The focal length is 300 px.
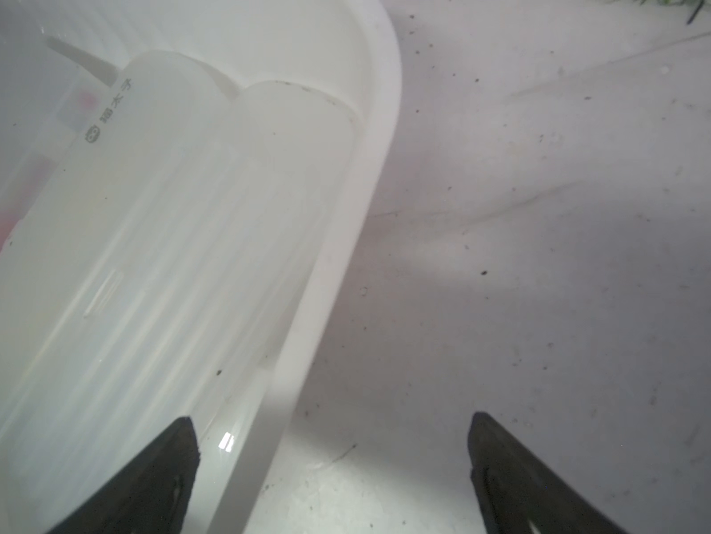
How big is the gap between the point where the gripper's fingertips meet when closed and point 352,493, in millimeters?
55

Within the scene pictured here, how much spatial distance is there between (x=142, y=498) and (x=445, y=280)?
0.413 ft

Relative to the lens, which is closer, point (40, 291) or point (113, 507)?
point (113, 507)

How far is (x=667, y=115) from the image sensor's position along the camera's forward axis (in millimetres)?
144

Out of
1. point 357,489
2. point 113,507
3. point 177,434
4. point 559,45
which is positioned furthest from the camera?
point 559,45

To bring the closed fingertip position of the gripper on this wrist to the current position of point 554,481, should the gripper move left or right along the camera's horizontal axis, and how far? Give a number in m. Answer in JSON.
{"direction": "right", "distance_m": 0.052}

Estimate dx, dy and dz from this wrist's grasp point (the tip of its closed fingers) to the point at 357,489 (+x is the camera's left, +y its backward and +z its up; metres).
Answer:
(-0.009, -0.035, -0.041)

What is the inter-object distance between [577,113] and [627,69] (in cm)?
3.0

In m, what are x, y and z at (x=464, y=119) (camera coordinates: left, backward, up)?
(-0.053, -0.152, 0.068)

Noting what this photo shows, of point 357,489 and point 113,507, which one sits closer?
point 113,507

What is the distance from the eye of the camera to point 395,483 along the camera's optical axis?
0.130 m

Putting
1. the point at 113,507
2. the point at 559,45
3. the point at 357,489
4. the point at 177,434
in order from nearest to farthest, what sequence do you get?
the point at 113,507, the point at 177,434, the point at 357,489, the point at 559,45

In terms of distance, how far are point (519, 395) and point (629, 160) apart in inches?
4.25

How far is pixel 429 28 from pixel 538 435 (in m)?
0.188

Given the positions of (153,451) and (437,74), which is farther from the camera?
(437,74)

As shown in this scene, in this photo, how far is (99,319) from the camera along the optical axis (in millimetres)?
146

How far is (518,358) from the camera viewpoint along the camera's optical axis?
5.28 inches

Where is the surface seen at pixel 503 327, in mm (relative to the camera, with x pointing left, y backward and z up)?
(-63, -136, -24)

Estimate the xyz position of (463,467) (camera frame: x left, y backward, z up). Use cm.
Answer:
(-4.4, -12.9, -7.7)

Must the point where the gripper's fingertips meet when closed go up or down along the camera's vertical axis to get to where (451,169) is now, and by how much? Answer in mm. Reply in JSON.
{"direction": "up", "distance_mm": 93}

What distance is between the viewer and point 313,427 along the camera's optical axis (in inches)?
5.37

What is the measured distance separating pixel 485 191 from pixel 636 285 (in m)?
0.069

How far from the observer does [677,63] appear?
14.8 cm

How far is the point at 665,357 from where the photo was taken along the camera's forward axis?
0.426 ft

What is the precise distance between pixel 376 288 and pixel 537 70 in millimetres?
127

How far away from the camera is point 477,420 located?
96 millimetres

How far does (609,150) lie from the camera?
5.67 inches
